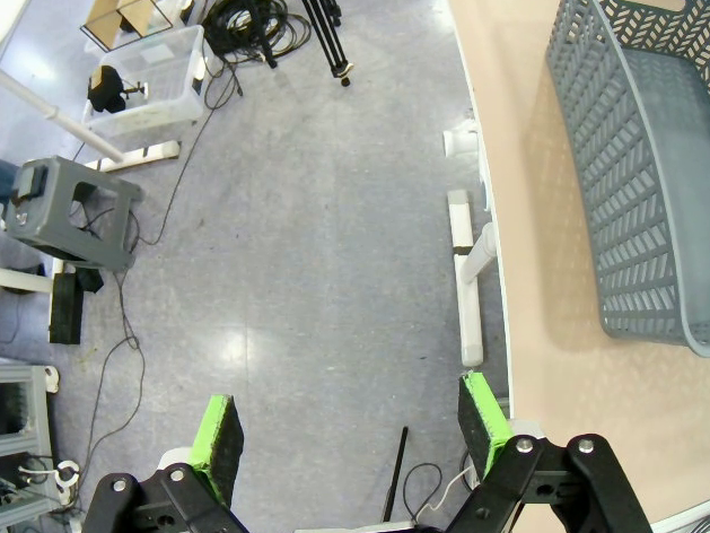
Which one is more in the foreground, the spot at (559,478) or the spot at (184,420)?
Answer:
the spot at (559,478)
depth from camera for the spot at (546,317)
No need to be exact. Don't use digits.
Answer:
twenty-nine centimetres
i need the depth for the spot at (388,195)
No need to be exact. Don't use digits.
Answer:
one hundred twenty-three centimetres
